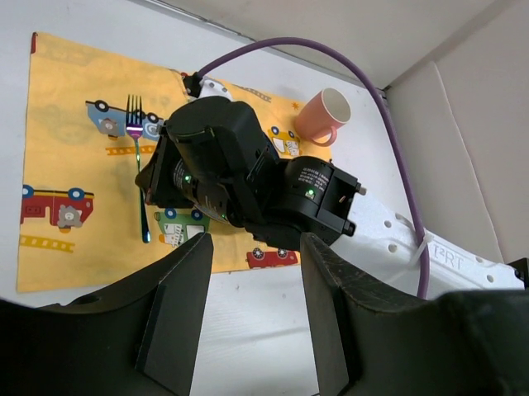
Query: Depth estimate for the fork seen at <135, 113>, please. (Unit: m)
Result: 0.503
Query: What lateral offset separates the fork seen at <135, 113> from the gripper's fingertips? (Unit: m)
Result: left: 0.199
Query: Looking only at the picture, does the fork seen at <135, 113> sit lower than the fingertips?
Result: no
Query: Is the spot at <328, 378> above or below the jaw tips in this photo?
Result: below
